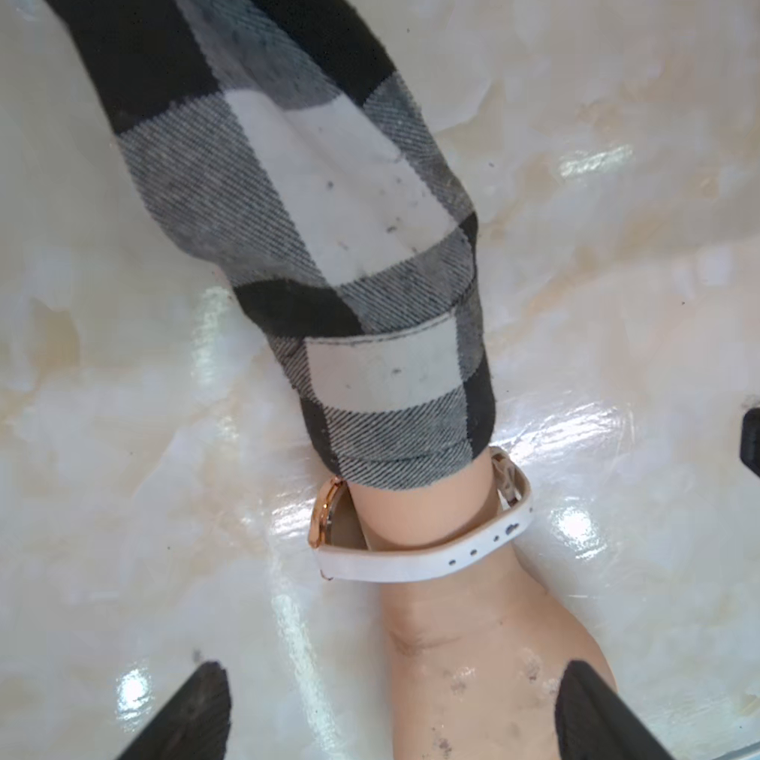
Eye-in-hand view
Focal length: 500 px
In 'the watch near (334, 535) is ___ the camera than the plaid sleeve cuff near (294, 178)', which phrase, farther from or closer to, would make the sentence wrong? closer to
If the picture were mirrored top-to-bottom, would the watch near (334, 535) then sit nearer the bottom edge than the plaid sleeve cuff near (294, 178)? no
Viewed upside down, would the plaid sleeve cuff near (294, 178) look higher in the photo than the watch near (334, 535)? no
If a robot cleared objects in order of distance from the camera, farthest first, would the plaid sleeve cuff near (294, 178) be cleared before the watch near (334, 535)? no
